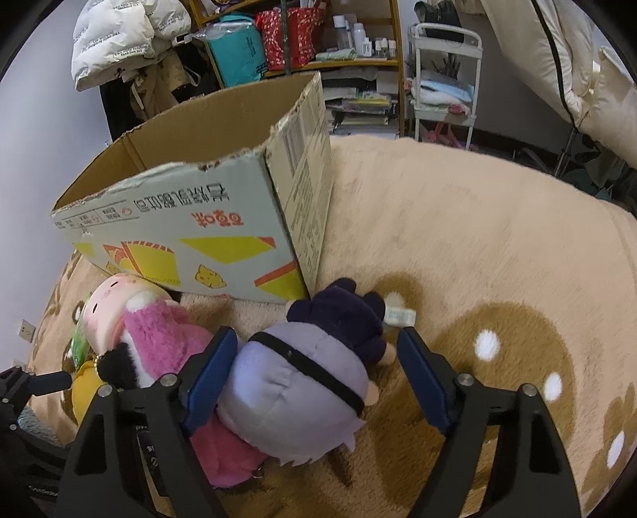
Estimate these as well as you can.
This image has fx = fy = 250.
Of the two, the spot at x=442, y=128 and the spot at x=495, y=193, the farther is the spot at x=442, y=128.
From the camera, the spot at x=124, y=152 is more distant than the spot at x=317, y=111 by 0.054 m.
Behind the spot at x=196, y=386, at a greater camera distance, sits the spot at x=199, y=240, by 0.043 m.
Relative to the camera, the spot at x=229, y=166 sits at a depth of 0.075 m.
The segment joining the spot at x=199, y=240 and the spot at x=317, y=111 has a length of 0.118 m.
